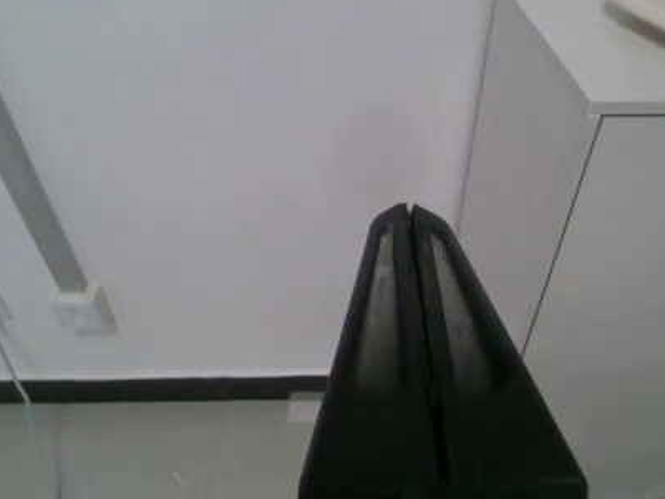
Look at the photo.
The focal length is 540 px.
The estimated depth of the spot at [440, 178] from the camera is 28 in.
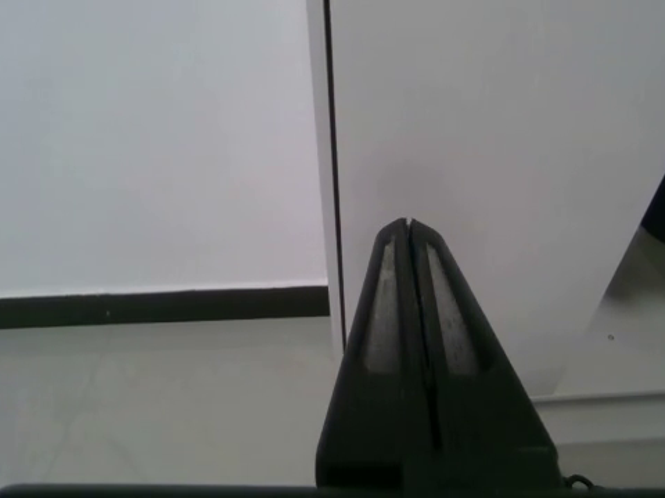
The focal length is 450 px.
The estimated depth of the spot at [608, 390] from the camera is 21 in.
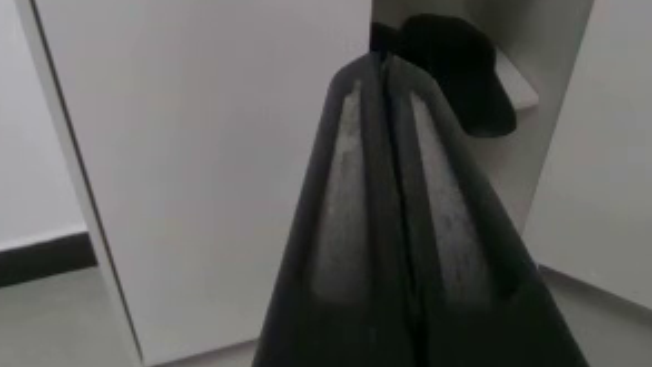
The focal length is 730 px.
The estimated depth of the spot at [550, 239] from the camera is 36 in.
